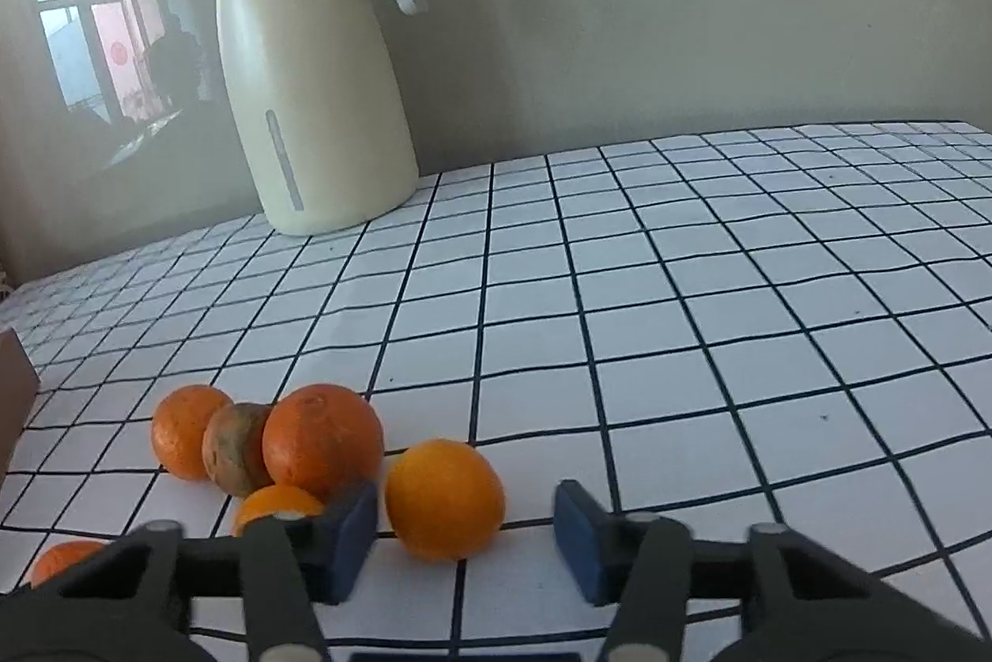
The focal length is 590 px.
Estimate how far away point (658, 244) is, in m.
0.313
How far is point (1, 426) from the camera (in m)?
0.264
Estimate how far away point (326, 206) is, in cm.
42.2
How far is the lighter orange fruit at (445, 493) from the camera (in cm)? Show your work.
Actual size: about 3.4 cm
Edge pixels: (445, 440), (445, 559)
Size in pixels = 559 - 440 = 119 px
Depth = focal length * actual size / size in pixels = 590 * 3.4 / 119 = 16.9 cm
